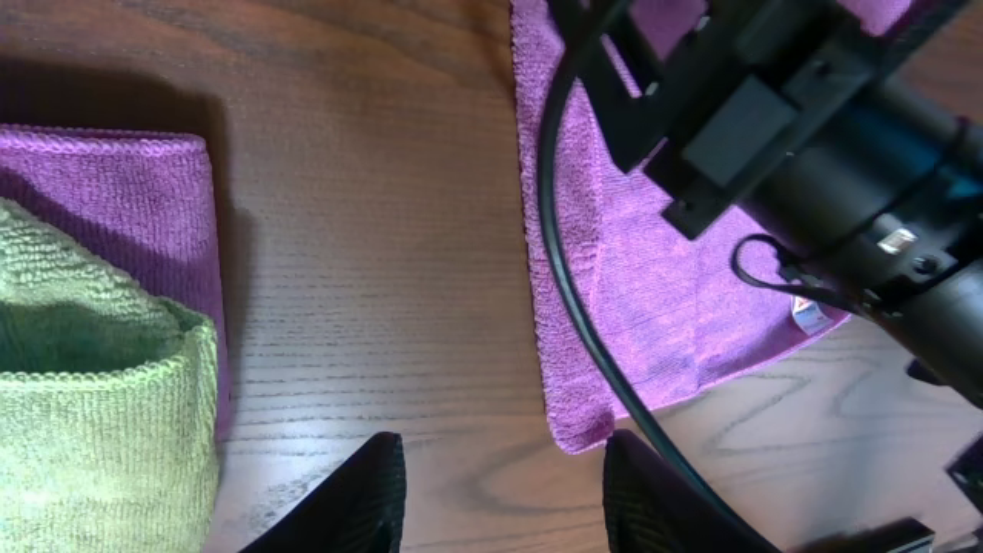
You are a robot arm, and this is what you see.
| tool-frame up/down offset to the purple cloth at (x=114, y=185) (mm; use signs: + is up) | 32 |
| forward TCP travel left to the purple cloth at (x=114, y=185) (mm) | 75 |
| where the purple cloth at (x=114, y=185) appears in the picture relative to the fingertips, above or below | above |
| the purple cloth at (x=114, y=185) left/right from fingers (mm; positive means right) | -114 |
